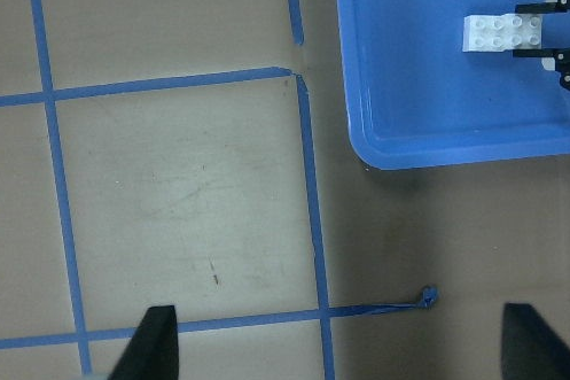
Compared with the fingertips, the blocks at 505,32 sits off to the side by 171 mm to the right.
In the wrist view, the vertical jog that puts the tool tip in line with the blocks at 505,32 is 101 mm up.
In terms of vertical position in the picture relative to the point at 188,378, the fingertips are further up.
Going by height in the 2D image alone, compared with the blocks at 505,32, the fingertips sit lower.
